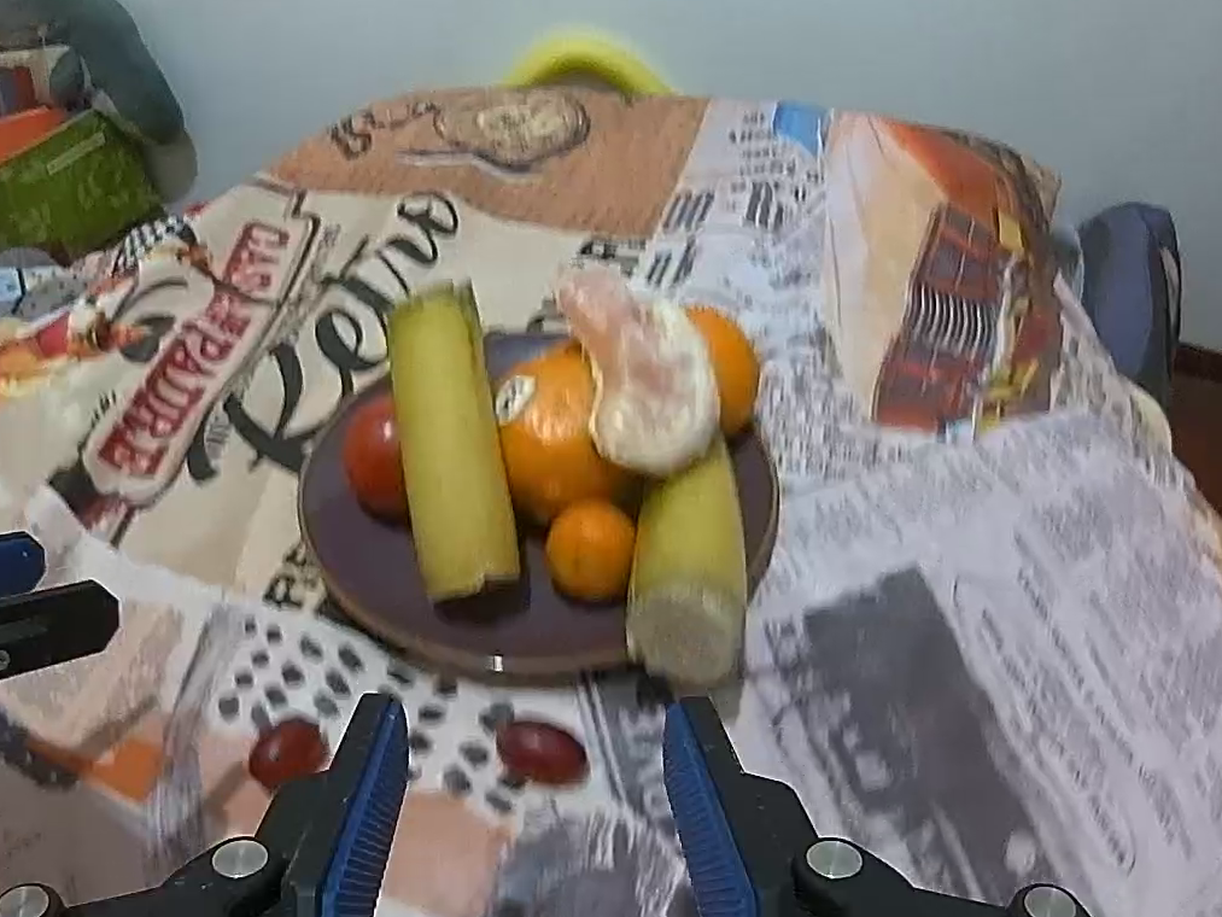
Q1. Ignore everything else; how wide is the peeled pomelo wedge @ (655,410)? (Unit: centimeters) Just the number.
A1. 4.4

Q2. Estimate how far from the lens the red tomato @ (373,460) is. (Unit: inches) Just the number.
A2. 11.0

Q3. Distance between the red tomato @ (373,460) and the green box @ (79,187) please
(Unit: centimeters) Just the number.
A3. 146.7

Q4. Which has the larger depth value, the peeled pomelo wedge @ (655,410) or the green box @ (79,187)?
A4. green box

